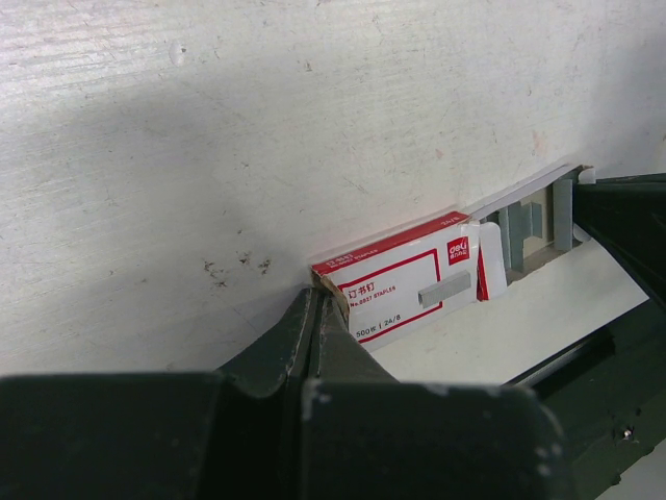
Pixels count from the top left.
Which is nearest the camera out of the surface at (622, 284) and the surface at (86, 208)?
A) the surface at (622, 284)
B) the surface at (86, 208)
B)
How far do you reckon the surface at (249, 17) is from the surface at (390, 147)?
A) 3.2 cm
B) 1.7 cm
C) 0.9 cm
D) 6.2 cm
D)
Work out how far the surface at (618, 325) is from the camera's viewpoint.
A) 37.0 cm
B) 26.0 cm
B)
What distance separates the surface at (390, 147) from the camera?
A) 14.8 cm
B) 8.7 cm
C) 3.1 cm
D) 5.2 cm
A)
